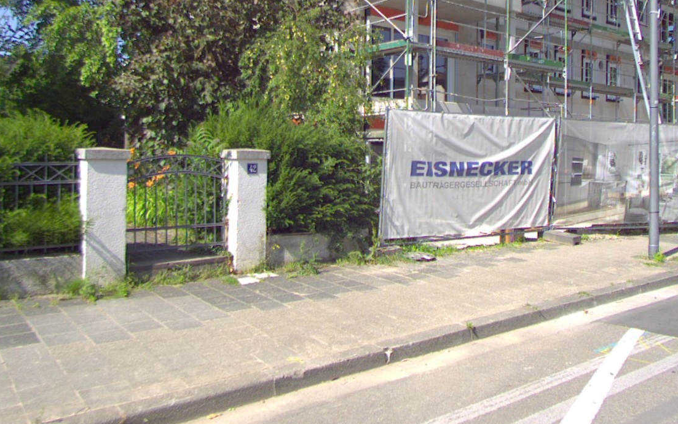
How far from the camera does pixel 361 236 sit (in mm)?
8469

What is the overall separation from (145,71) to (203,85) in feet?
7.15

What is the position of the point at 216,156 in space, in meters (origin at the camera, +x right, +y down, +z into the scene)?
(-1.46, -0.65, 7.26)

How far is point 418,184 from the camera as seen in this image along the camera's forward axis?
8.61 meters

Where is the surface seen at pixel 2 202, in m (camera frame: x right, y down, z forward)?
(-3.29, -0.09, 6.04)

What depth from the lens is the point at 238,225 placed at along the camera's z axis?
7319 millimetres

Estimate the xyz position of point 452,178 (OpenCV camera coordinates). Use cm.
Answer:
(166, -48, 891)

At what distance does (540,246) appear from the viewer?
30.5ft

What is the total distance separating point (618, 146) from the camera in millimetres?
10419

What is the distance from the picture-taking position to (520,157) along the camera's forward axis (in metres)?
9.58

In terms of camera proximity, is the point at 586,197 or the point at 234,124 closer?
the point at 234,124

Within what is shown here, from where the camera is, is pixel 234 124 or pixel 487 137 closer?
pixel 234 124

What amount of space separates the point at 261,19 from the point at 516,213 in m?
5.14

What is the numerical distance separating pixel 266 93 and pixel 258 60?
2.97ft

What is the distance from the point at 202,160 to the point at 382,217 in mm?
2505

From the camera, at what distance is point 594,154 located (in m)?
10.3

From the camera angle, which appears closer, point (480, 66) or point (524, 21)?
point (480, 66)

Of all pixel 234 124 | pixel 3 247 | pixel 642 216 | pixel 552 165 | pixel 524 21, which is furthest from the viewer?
pixel 524 21

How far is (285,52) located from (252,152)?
194 centimetres

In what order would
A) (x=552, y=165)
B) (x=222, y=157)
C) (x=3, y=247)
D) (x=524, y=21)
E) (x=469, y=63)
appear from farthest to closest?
(x=524, y=21) > (x=469, y=63) > (x=552, y=165) > (x=222, y=157) > (x=3, y=247)

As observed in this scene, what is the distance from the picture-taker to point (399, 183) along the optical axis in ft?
27.7

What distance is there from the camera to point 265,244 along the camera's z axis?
298 inches

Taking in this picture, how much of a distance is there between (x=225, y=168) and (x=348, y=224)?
1.84 m
